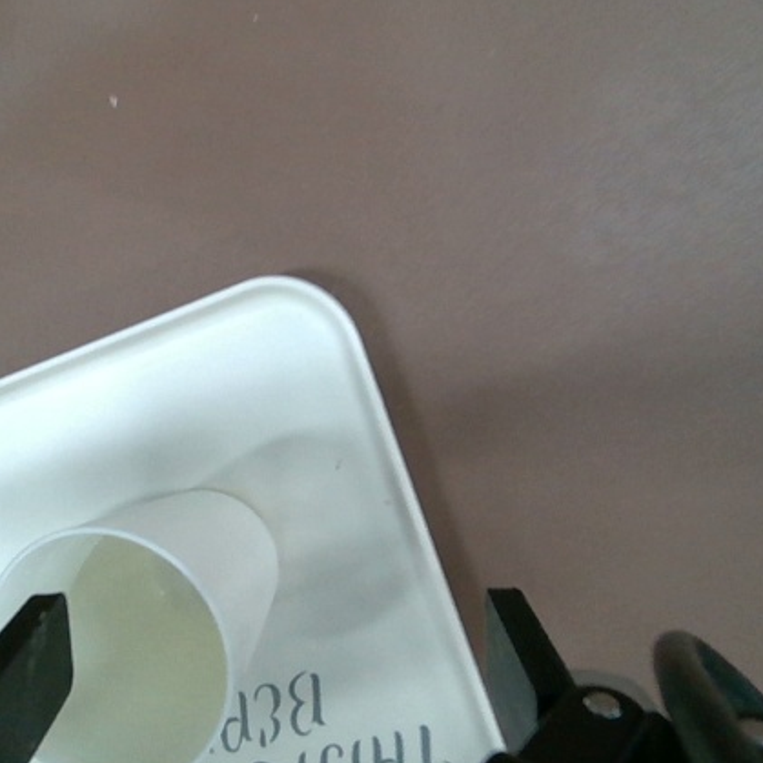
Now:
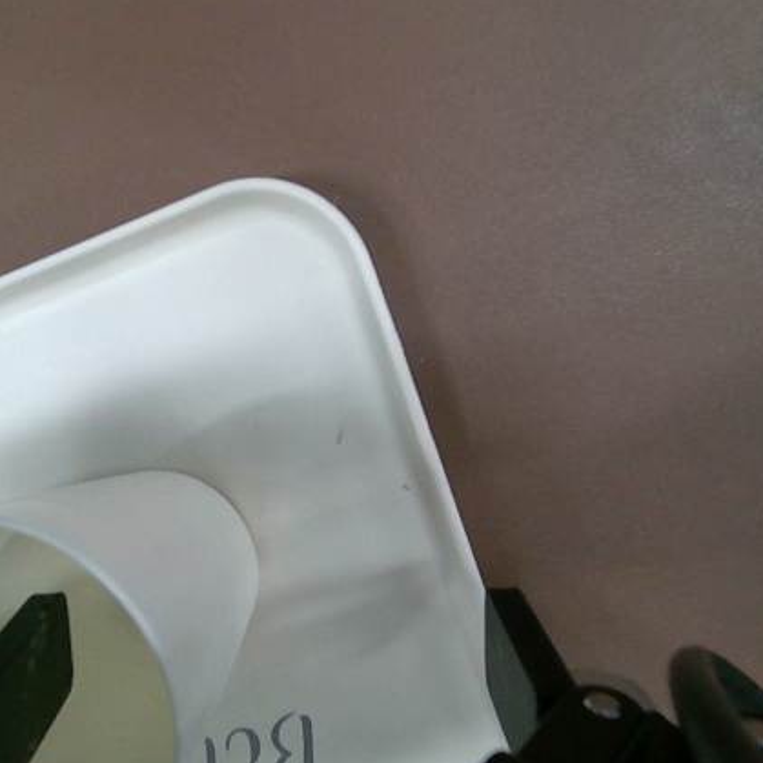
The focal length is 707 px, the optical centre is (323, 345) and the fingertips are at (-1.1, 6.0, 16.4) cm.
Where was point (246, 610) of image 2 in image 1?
[269, 594]
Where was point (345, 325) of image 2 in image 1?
[340, 382]
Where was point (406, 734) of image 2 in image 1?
[390, 686]
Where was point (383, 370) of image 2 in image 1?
[369, 417]
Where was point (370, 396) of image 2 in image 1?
[360, 434]
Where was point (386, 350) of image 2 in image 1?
[371, 403]
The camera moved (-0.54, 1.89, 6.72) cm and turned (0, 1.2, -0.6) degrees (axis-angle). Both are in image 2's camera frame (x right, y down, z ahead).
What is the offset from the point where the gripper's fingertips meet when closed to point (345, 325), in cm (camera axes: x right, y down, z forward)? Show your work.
Match in image 1: (340, 382)
Lens distortion: small
With the camera's turn undone = (340, 382) rotated by (0, -1.2, 0.6) degrees = (325, 382)
Shift in y = 382 - 325 = 57 px
Pixels from centre = 382 - 345 = 37 px
Depth = (focal length × move down - pixels from centre × move ahead) / shift = (707 × 1.89 - 37 × 6.72) / 57 = (1336.23 - 248.64) / 57 = 1087.59 / 57 = 19.1 cm
Right of the camera = (x - centre x) × depth / focal length = (345 - 323) × 19.1 / 707 = 0.6 cm
Down from the camera = (y - centre y) × depth / focal length = (325 - 345) × 19.1 / 707 = -0.5 cm
Offset = (right, down, depth) - fingertips = (0.6, -0.5, 19.1) - (-1.1, 6.0, 16.4) = (1.7, -6.5, 2.7) cm
Between the fingers? no
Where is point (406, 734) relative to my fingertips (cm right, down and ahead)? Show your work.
Match in image 1: (390, 686)
Lens distortion: small
With the camera's turn undone = (390, 686) rotated by (0, -1.2, 0.6) degrees = (372, 686)
Shift in y = 686 - 734 = -48 px
Pixels from centre = 686 - 345 = 341 px
Depth = (focal length × move down - pixels from centre × move ahead) / shift = (707 × 1.89 - 341 × 6.72) / (-48) = (1336.23 - 2291.52) / (-48) = -955.29 / (-48) = 19.9 cm
Right of the camera = (x - centre x) × depth / focal length = (406 - 323) × 19.9 / 707 = 2.3 cm
Down from the camera = (y - centre y) × depth / focal length = (734 - 345) × 19.9 / 707 = 10.9 cm
Offset = (right, down, depth) - fingertips = (2.3, 10.9, 19.9) - (-1.1, 6.0, 16.4) = (3.4, 4.9, 3.5) cm
Between the fingers? no
